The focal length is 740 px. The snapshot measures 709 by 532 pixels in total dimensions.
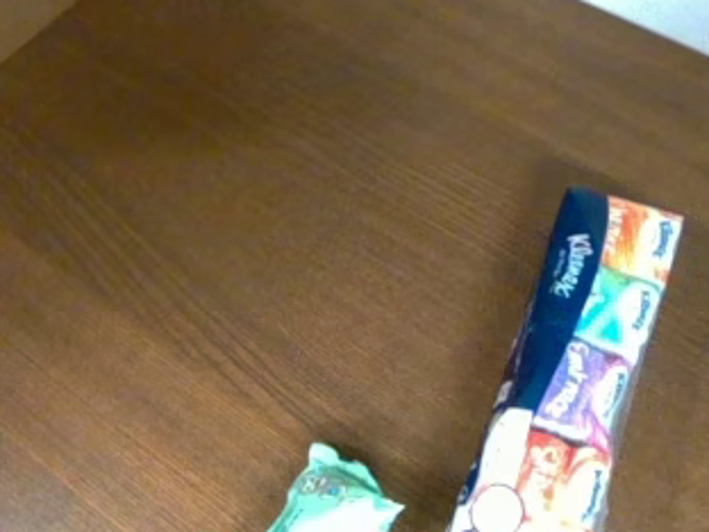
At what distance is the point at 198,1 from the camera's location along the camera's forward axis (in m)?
0.642

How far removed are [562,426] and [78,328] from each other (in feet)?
1.035

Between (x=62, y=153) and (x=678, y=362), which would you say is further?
(x=62, y=153)

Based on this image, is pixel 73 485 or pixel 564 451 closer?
pixel 564 451

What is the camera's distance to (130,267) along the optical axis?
0.517 m

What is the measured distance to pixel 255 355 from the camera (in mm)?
475

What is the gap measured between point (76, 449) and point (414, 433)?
20.5 centimetres

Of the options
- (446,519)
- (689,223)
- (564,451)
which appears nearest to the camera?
(564,451)

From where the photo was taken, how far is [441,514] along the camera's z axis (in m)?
0.416

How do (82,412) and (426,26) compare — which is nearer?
(82,412)

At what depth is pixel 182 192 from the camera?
0.544 meters

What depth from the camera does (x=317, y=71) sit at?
1.941 ft

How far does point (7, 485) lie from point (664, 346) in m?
0.409

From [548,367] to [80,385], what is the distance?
0.953ft

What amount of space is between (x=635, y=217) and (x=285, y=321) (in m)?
0.229

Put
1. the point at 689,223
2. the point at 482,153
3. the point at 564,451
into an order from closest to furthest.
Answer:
the point at 564,451
the point at 689,223
the point at 482,153

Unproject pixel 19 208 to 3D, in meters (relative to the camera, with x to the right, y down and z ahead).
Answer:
(-0.239, -0.041, 0.549)

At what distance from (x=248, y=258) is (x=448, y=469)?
0.196 metres

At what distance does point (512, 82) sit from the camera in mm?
570

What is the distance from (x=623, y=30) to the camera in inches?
23.15

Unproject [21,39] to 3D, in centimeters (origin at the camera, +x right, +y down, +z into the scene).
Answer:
(-27.1, -18.5, 62.9)

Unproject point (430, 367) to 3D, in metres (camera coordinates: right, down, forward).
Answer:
(0.049, 0.064, 0.461)

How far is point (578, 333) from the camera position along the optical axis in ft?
1.300
